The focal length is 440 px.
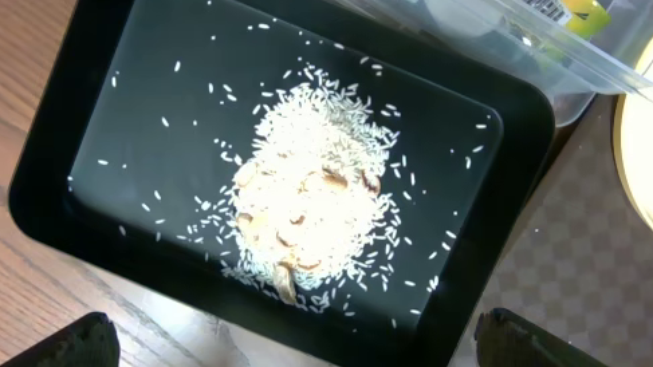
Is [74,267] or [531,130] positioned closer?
[531,130]

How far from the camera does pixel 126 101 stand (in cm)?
27.1

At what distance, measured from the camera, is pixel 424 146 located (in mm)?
282

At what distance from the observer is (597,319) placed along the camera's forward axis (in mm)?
297

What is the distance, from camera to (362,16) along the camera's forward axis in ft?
0.81

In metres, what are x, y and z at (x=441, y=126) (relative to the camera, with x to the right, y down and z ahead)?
(0.072, -0.036, 0.281)

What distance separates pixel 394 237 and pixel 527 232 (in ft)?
0.28

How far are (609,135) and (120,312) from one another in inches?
13.38

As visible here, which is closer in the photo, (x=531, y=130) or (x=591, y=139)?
(x=531, y=130)

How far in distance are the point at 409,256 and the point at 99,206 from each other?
205mm

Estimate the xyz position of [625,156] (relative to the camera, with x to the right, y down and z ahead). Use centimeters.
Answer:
(18.3, -1.7, 28.0)

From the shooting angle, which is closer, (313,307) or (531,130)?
(531,130)

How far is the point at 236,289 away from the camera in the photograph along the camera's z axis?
27.9 centimetres

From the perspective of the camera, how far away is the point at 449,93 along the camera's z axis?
28.0 centimetres

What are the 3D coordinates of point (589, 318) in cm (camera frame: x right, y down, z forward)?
(17.1, 8.8, 29.7)

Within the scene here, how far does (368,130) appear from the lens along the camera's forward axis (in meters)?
0.28

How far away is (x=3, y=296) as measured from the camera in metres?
0.28

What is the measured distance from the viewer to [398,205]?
0.28m

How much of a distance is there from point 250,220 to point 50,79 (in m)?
0.14

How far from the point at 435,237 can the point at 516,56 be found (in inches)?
4.69

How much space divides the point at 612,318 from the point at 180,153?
301 millimetres
